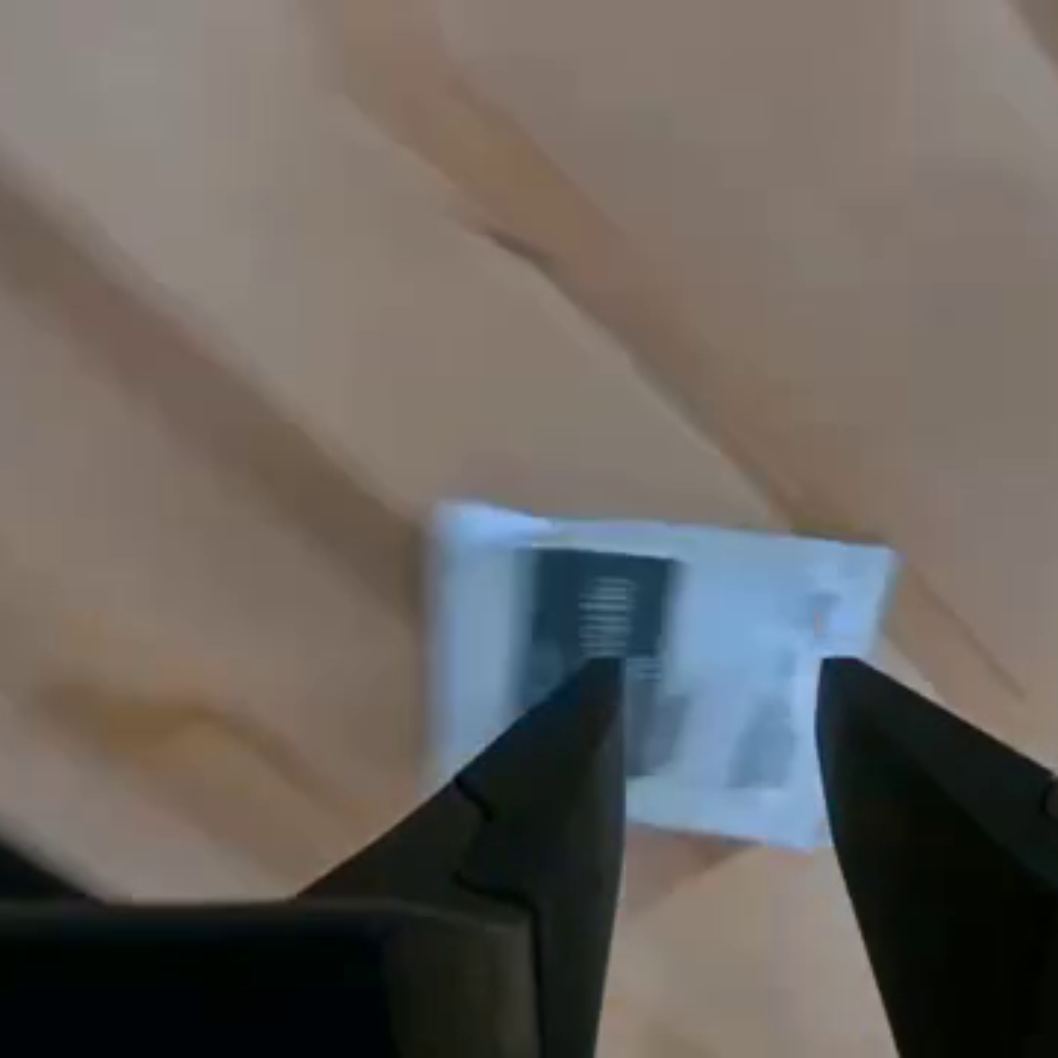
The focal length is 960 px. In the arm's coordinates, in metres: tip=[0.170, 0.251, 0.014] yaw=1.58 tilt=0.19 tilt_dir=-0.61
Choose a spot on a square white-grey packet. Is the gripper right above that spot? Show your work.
Square white-grey packet: pixel (721, 606)
Where the gripper would land: (742, 576)
Gap right in the picture ~ -0.003 m
Gap up in the picture ~ -0.006 m
Picture right, in the arm's axes = (cos(yaw), sin(yaw)) = (cos(1.58), sin(1.58)) = (-0.009, 1.000)
Picture up, in the arm's axes = (-sin(yaw), cos(yaw)) = (-1.000, -0.009)
Move = gap right * picture right + gap up * picture up = -0.003 * (-0.009, 1.000) + (-0.006) * (-1.000, -0.009) = (0.006, -0.003) m
Target = tip + move = (0.170, 0.251) + (0.006, -0.003) = (0.176, 0.248) m
Length of the move = sqrt(0.006**2 + (-0.003)**2) = 0.007 m
Lined up (within 0.02 m)? 0.007 < 0.02, so yes
